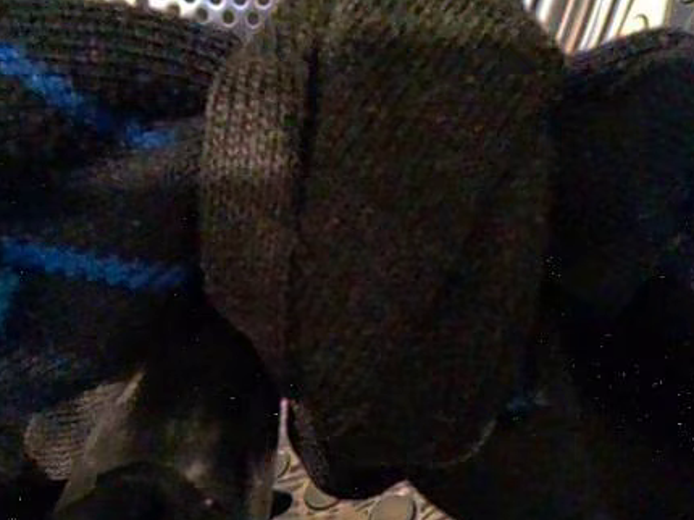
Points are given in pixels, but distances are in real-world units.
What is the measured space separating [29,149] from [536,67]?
4.6cm

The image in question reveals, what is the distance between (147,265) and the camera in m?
0.060

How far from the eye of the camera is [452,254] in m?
0.062

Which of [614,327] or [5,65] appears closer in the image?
[5,65]

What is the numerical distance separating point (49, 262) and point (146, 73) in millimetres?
19

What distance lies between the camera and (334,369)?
0.201ft

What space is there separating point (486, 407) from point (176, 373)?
0.106 ft

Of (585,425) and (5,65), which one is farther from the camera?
(585,425)

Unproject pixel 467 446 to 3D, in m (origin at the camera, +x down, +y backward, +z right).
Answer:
(0.020, -0.070, 0.013)

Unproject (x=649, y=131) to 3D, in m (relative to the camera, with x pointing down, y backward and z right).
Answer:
(-0.013, -0.070, 0.032)

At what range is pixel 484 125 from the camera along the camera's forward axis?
0.061 metres

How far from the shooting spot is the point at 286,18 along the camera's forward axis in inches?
2.29

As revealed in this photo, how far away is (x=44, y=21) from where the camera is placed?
0.177ft

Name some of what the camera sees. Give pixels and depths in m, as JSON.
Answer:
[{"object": "dark knit sock", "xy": [380, 194], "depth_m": 0.058}]

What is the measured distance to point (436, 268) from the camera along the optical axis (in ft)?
0.202

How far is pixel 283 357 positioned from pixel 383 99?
0.025 metres

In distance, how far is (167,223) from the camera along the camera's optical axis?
0.058 meters
